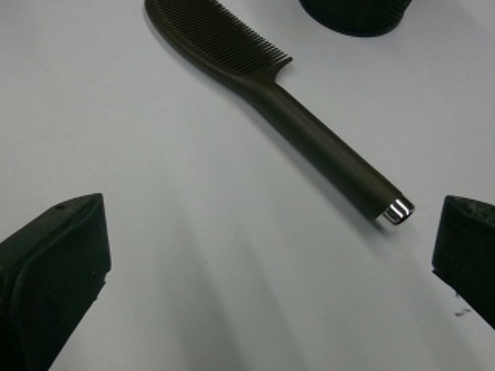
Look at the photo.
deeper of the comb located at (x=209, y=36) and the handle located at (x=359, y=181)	The comb
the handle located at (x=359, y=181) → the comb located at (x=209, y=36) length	131 millimetres
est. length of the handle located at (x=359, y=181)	113 millimetres
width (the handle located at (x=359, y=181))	18 millimetres
